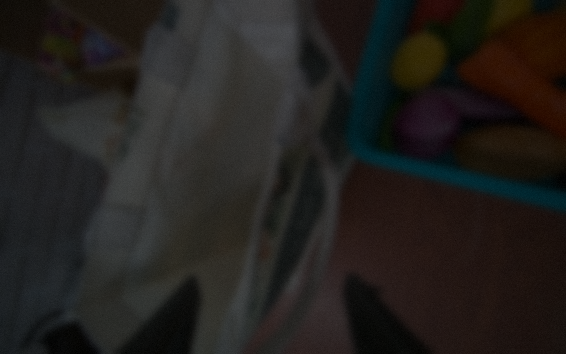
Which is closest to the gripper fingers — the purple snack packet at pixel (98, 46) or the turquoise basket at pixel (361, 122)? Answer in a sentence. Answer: The turquoise basket is closer.
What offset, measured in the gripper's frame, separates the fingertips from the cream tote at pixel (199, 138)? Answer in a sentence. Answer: Travel 7.3 centimeters left, 2.3 centimeters up and 14.3 centimeters forward.
